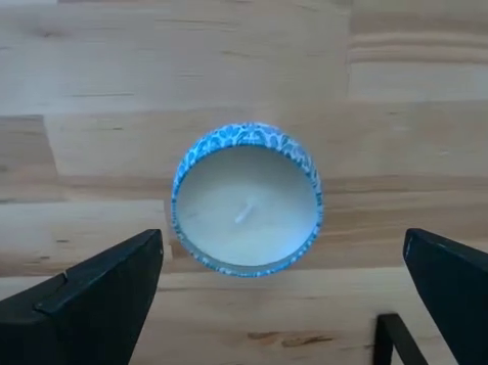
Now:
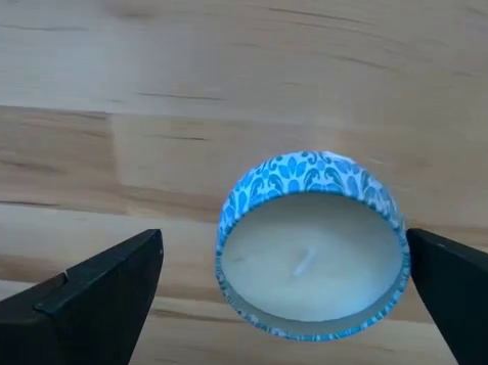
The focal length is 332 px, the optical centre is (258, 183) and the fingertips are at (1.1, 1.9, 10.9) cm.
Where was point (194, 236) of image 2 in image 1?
[129, 213]
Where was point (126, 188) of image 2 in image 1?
[64, 178]
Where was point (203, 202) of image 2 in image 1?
[132, 182]
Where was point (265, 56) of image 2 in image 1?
[163, 57]
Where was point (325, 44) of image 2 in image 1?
[207, 43]
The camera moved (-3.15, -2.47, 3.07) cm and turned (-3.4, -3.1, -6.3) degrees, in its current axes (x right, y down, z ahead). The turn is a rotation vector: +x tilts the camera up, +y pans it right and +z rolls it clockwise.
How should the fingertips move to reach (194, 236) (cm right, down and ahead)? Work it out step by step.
In image 1: (129, 213)
Lens distortion: small
With the camera's turn undone = (129, 213) rotated by (3.4, 3.1, 6.3) degrees = (148, 180)
Disparity in y = 180 - 236 = -56 px
Pixels from centre = 180 - 183 = -3 px
Depth = (focal length · move down - pixels from centre · move ahead) / disparity = (332 · (-2.47) - (-3) · 3.07) / (-56) = (-820.04 - (-9.21)) / (-56) = -810.83 / (-56) = 14.5 cm
Right of the camera = (x - centre x) · depth / focal length = (194 - 258) · 14.5 / 332 = -2.8 cm
Down from the camera = (y - centre y) · depth / focal length = (236 - 183) · 14.5 / 332 = 2.3 cm
From the fingertips = (right, down, depth) - fingertips = (-2.8, 2.3, 14.5) - (1.1, 1.9, 10.9) = (-3.9, 0.4, 3.6) cm
Between the fingers? no
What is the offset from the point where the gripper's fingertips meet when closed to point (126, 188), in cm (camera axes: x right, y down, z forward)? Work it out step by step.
In image 1: (64, 178)
Lens distortion: small
With the camera's turn undone = (64, 178) rotated by (3.4, 3.1, 6.3) degrees = (89, 139)
Disparity in y = 139 - 188 = -49 px
Pixels from centre = 139 - 183 = -44 px
Depth = (focal length · move down - pixels from centre · move ahead) / disparity = (332 · (-2.47) - (-44) · 3.07) / (-49) = (-820.04 - (-135.08)) / (-49) = -684.96 / (-49) = 14.0 cm
Right of the camera = (x - centre x) · depth / focal length = (126 - 258) · 14.0 / 332 = -5.6 cm
Down from the camera = (y - centre y) · depth / focal length = (188 - 183) · 14.0 / 332 = 0.2 cm
From the fingertips = (right, down, depth) - fingertips = (-5.6, 0.2, 14.0) - (1.1, 1.9, 10.9) = (-6.7, -1.7, 3.1) cm
Between the fingers? no
